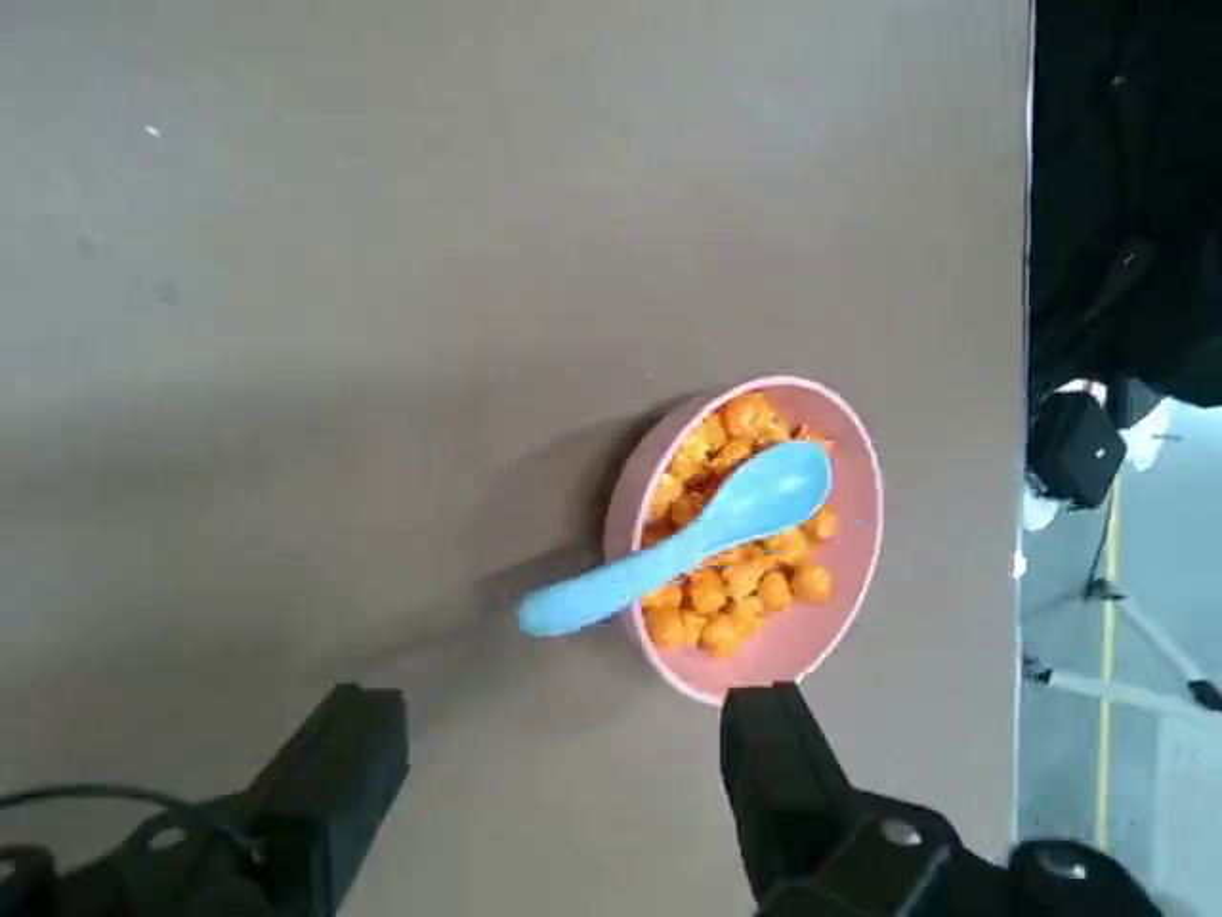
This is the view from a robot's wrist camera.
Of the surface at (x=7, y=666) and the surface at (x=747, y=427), the surface at (x=747, y=427) is higher.
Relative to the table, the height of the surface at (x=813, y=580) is 1.8 inches.
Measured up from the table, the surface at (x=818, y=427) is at 1.6 inches.
